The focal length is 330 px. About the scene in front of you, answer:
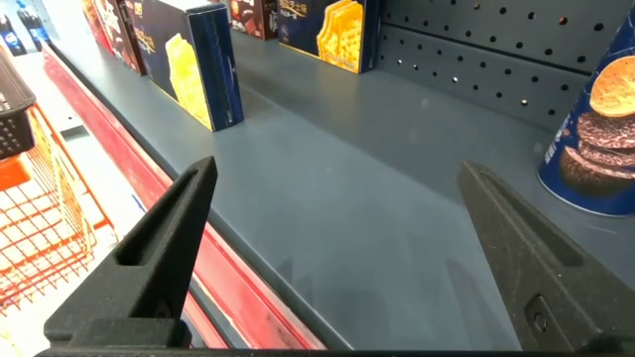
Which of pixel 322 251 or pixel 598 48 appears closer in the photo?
pixel 322 251

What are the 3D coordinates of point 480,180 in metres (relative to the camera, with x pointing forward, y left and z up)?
(0.109, -0.055, -0.001)

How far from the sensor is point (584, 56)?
1.008ft

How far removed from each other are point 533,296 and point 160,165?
0.962 ft

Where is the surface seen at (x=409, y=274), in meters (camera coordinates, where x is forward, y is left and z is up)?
(0.207, -0.059, -0.061)

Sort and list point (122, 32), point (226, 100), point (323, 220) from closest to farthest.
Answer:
1. point (323, 220)
2. point (226, 100)
3. point (122, 32)

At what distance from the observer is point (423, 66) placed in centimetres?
41.5

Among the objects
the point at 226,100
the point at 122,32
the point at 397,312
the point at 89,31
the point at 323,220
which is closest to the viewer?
the point at 397,312

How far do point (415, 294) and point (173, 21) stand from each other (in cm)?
29.0

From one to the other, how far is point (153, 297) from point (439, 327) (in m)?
0.16

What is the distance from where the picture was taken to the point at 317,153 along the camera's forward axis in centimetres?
29.5

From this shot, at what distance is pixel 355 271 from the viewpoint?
0.21 m

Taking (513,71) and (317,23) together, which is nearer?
(513,71)

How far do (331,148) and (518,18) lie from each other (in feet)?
0.76

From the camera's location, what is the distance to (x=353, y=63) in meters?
0.44

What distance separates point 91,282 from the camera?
0.07m

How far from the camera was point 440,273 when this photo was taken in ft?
0.68

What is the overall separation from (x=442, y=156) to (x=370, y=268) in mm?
138

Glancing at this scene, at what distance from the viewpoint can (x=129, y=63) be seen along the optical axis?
1.387 feet

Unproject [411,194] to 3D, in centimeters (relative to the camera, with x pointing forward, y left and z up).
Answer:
(25.9, -7.5, -1.3)

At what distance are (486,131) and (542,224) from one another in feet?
0.86

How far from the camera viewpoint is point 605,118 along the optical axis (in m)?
0.22

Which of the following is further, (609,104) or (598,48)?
(598,48)
